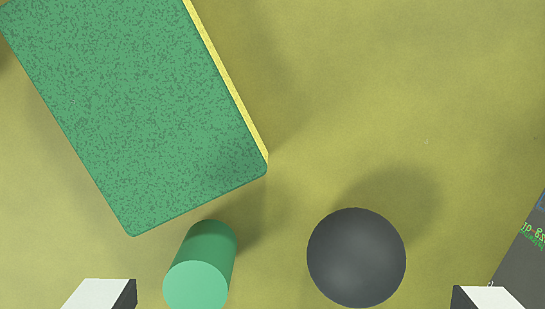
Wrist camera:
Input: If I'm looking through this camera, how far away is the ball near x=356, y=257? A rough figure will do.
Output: 6 inches.
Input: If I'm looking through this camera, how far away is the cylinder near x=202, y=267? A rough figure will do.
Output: 6 inches.
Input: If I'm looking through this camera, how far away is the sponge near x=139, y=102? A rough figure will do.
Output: 6 inches.
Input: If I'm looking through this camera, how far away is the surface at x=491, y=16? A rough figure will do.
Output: 7 inches.
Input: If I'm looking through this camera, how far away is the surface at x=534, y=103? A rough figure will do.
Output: 7 inches.
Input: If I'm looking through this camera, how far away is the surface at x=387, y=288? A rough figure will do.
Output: 6 inches.
